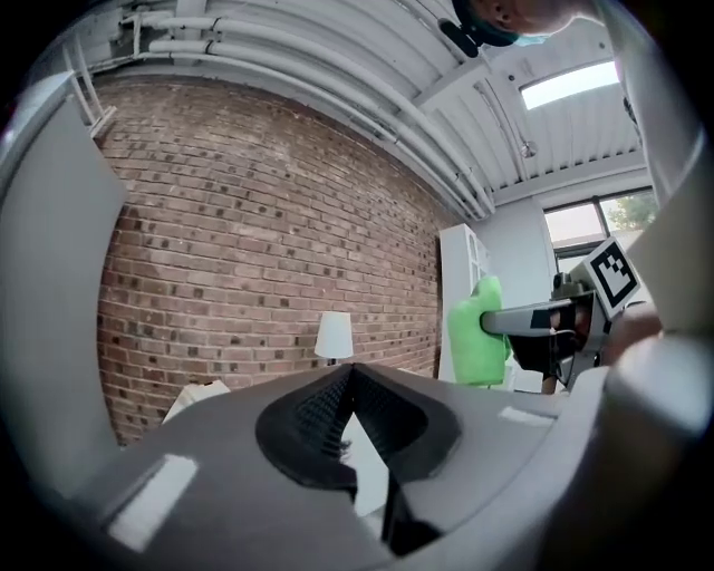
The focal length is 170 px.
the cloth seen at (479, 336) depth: 16.8 cm
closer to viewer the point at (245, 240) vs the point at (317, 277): the point at (245, 240)
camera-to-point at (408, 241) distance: 132.4 cm
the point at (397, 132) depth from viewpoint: 115.9 cm
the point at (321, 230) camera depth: 87.3 cm
